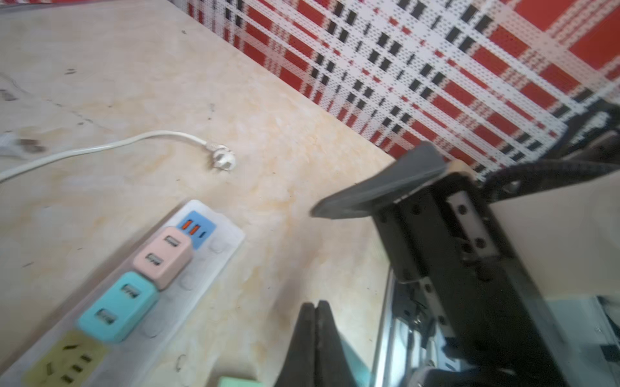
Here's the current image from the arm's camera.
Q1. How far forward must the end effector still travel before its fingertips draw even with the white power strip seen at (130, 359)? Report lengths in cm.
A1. Along the gripper's pointing direction, the white power strip seen at (130, 359) lies ahead of the fingertips by 4.1 cm.

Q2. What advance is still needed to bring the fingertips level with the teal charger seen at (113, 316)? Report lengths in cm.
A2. The gripper's remaining advance to be level with the teal charger seen at (113, 316) is 4.1 cm.

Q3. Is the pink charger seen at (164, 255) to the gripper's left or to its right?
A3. From the hand's current position, the pink charger seen at (164, 255) is to the left.

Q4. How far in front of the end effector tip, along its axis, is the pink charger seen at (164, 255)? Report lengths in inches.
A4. The remaining forward travel before the fingers are even with the pink charger seen at (164, 255) is 3.2 in.

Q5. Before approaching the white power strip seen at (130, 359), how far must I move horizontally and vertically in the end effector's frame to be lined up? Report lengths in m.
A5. To line the gripper up with the white power strip seen at (130, 359) in its own frame, it should move 0.149 m left and 0.106 m down.

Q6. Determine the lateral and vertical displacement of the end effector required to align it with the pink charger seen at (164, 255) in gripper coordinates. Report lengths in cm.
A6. To center the pink charger seen at (164, 255) on the tool axis, the gripper moves 12.4 cm left and 4.0 cm down.

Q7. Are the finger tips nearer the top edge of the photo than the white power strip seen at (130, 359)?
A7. Yes.

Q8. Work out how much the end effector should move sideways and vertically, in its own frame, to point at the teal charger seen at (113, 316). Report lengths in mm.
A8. The in-plane displacement from the gripper axis to the teal charger seen at (113, 316) amounts to 141 mm left and 55 mm down.

